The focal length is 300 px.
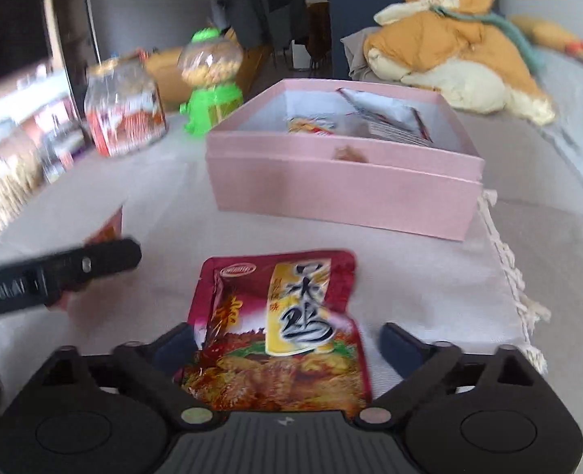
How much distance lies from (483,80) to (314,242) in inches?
30.80

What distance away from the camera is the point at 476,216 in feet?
0.715

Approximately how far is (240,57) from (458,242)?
13.06 inches

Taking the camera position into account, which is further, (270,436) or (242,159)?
(242,159)

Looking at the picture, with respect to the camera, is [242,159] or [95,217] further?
[95,217]

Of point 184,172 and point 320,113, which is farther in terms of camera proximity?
point 320,113

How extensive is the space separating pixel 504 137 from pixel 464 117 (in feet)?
0.382

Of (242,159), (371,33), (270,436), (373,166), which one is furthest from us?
(371,33)

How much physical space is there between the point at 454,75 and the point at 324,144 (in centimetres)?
76.0

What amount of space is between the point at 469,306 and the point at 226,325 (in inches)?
5.43

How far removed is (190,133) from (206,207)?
8.09 inches

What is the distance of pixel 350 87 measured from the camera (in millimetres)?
325

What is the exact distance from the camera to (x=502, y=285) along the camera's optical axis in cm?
16.2

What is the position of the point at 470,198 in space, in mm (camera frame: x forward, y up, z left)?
(176, 27, -120)

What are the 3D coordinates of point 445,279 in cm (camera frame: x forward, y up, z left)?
(17.2, -2.6, -9.7)

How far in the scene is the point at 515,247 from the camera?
0.960 ft

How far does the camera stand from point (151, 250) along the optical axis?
0.687ft

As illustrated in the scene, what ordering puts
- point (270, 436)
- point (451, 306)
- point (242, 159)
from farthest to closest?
point (242, 159)
point (451, 306)
point (270, 436)

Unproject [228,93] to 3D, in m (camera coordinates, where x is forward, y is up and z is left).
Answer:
(0.358, 0.189, 0.081)

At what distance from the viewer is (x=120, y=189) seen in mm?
291

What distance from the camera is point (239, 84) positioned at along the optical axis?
157.4cm

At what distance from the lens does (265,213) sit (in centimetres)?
23.3

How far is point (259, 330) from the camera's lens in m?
0.128
